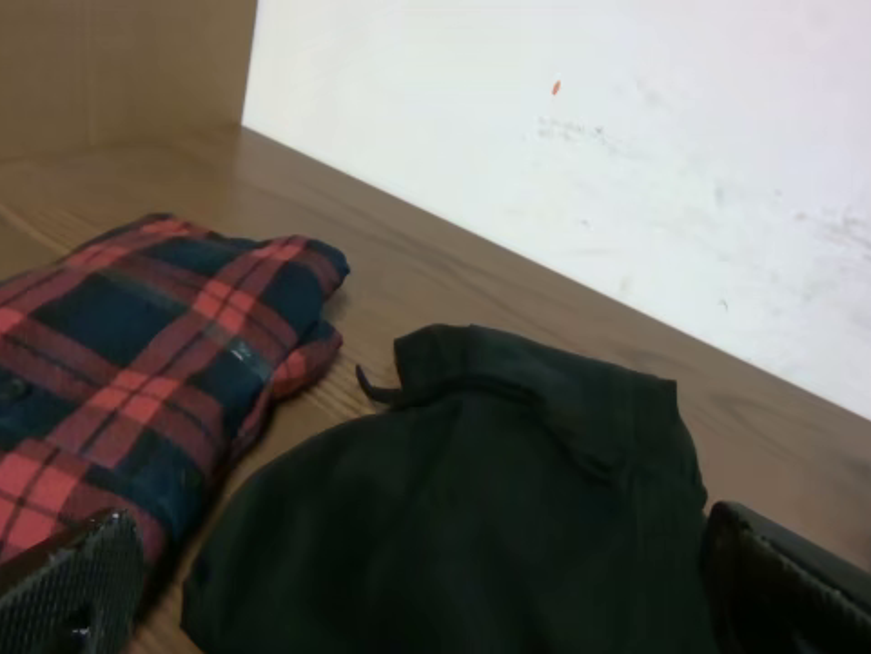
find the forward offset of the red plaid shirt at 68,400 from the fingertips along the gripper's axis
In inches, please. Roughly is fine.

Approximately 5 in.

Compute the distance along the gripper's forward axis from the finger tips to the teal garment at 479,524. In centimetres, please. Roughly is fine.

12 cm along the approach axis.

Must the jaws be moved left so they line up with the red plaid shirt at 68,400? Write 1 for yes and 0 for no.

1

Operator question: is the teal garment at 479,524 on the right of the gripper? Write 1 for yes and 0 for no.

1

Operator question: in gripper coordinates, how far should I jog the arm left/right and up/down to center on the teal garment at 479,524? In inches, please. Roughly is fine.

Move the gripper 1 in right and 4 in down.

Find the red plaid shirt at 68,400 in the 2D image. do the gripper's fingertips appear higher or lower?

The gripper's fingertips are lower in the 2D image.

